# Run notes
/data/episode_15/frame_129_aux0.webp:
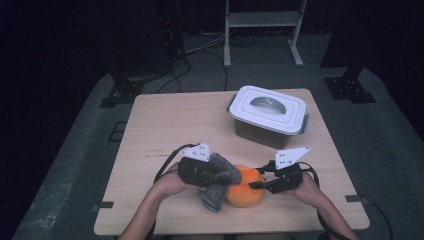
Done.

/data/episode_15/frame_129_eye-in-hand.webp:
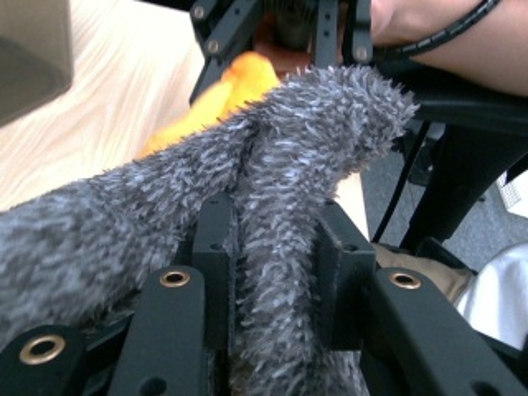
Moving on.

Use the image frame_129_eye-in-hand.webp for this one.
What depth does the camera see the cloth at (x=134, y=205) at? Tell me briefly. It's roughly 9.1 cm from the lens.
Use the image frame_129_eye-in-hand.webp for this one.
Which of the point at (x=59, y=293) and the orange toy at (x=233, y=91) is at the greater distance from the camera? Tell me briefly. Looks like the orange toy at (x=233, y=91).
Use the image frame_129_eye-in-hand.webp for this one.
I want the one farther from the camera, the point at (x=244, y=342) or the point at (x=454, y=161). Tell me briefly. The point at (x=454, y=161) is farther.
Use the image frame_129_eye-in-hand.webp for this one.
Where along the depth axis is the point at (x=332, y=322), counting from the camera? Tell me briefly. Its depth is about 8.3 cm.
